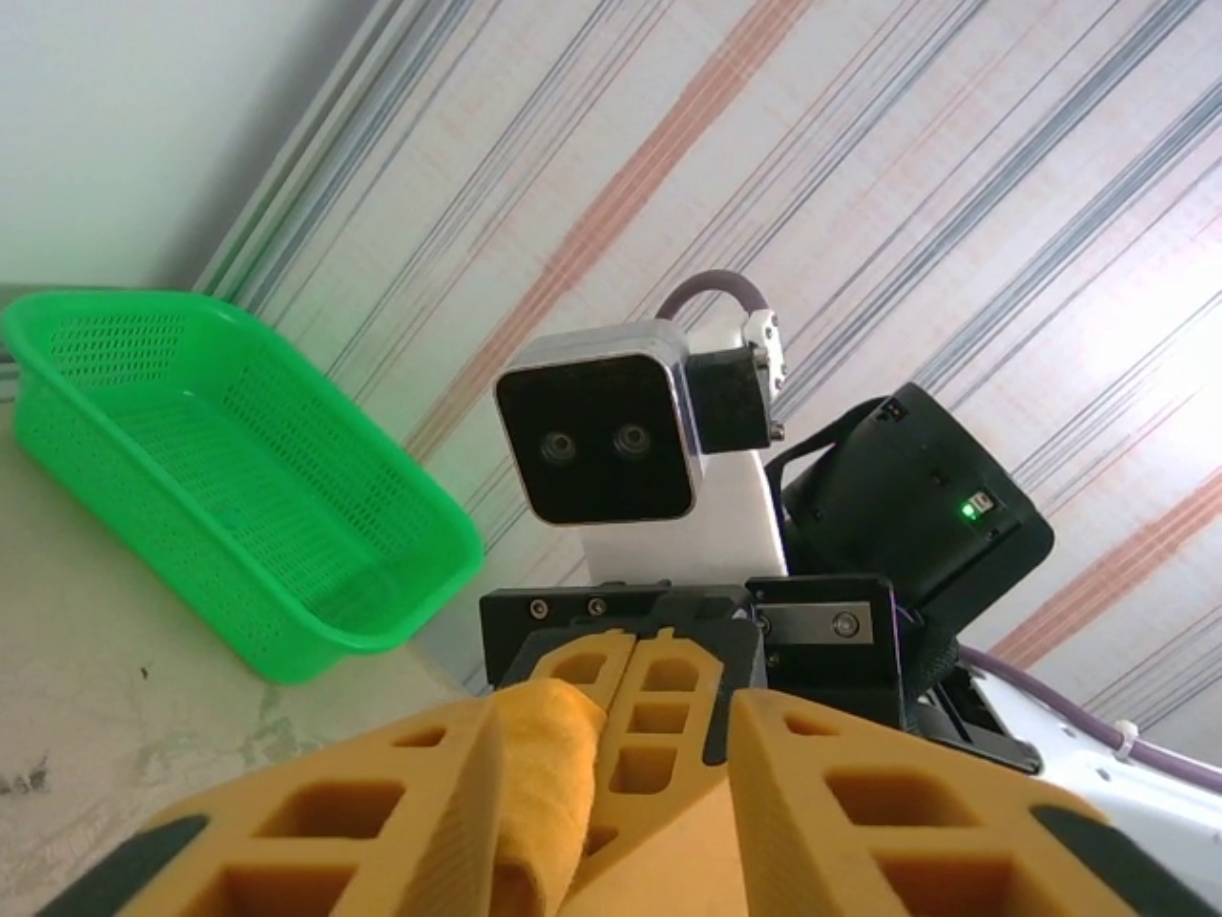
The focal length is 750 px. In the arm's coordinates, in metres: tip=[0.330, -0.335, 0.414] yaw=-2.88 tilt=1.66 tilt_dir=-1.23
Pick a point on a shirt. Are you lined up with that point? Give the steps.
Shirt: pixel (539, 765)
Spot straight below the gripper: (530, 803)
Gap right in the picture ≈ 0.002 m
Gap up in the picture ≈ 0.010 m
Picture right, in the arm's axes = (cos(yaw), sin(yaw)) = (cos(-2.88), sin(-2.88)) = (-0.966, -0.259)
Picture up, in the arm's axes = (-sin(yaw), cos(yaw)) = (0.259, -0.966)
Move = gap right × picture right + gap up × picture up = 0.002 × (-0.966, -0.259) + 0.010 × (0.259, -0.966) = (0.001, -0.010) m
Target = tip + move = (0.330, -0.335) + (0.001, -0.010) = (0.331, -0.345) m
Distance to move = √(0.001² + (-0.010)²) = 0.010 m
Lined up (within 0.02 m)? 0.010 < 0.02, so yes
